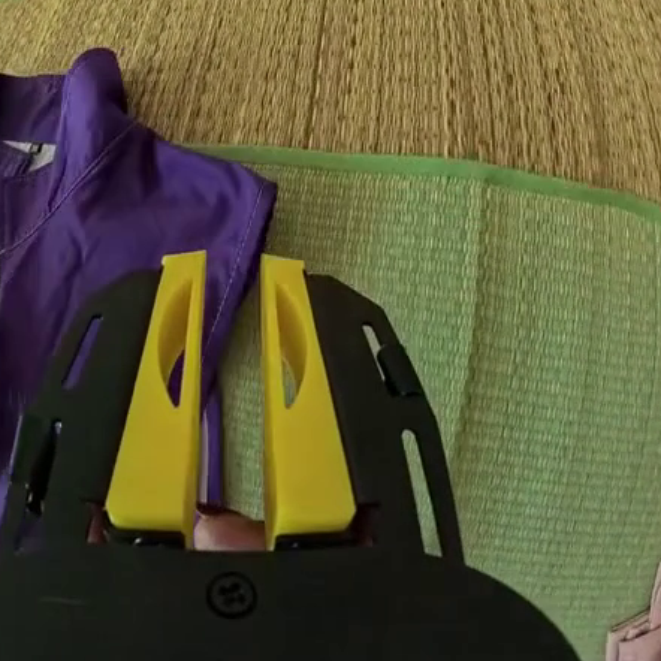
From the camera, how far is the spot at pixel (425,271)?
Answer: 266mm
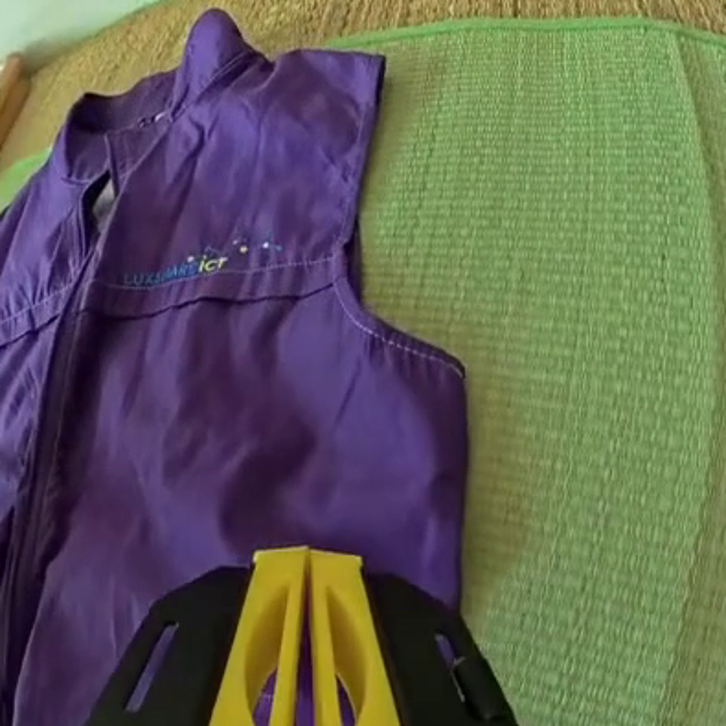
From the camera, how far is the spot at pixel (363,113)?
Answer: 387mm
